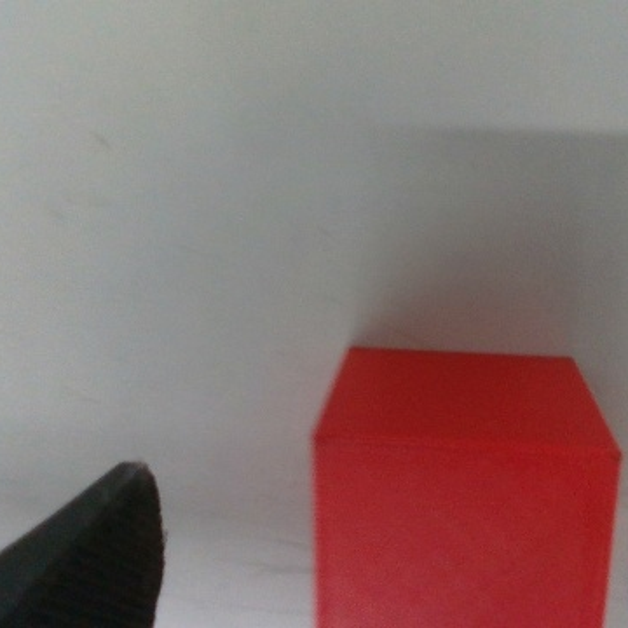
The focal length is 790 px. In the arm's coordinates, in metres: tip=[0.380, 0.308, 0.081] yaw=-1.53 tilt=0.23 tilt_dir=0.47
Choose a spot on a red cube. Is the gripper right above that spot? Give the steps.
Red cube: pixel (468, 456)
Going straight down, the gripper lands at: (396, 492)
Gap right in the picture: about 0.012 m
Gap up in the picture: about 0.007 m
Picture right, in the arm's axes = (cos(yaw), sin(yaw)) = (cos(-1.53), sin(-1.53)) = (0.041, -0.999)
Picture up, in the arm's axes = (-sin(yaw), cos(yaw)) = (0.999, 0.041)
Move = gap right * picture right + gap up * picture up = 0.012 * (0.041, -0.999) + 0.007 * (0.999, 0.041) = (0.007, -0.012) m
Goal = tip + move = (0.380, 0.308) + (0.007, -0.012) = (0.387, 0.296) m
Distance to move = sqrt(0.007^2 + (-0.012)^2) = 0.014 m
Lined up (within 0.02 m)? 0.014 < 0.02, so yes
